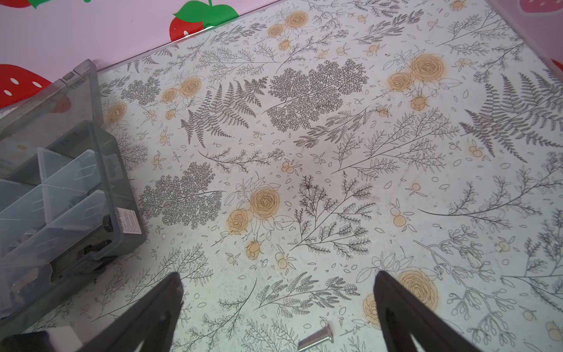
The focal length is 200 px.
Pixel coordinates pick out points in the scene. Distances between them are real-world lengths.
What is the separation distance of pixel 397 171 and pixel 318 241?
0.408ft

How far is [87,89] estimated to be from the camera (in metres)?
0.396

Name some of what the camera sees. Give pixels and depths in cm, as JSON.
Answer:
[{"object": "silver screw", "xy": [315, 336], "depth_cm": 20.4}]

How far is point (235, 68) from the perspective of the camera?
0.341 metres

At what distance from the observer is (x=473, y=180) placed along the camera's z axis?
22.0cm

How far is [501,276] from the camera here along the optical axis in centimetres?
19.0

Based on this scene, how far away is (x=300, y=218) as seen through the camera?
0.243m

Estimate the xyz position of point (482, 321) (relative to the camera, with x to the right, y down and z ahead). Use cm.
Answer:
(19.0, 12.9, 18.3)

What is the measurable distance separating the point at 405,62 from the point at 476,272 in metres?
0.255

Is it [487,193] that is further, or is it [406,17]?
[406,17]

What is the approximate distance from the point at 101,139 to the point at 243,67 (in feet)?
0.792

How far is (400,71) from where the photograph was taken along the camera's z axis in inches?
11.00

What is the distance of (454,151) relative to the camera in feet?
0.766

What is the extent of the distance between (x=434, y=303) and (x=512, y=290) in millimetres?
70

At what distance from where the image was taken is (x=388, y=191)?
233mm

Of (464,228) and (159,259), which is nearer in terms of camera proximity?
(464,228)

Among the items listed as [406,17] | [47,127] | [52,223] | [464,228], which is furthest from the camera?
[47,127]

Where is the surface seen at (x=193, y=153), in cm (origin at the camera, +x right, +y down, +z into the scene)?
(-12.9, -2.7, 30.3)
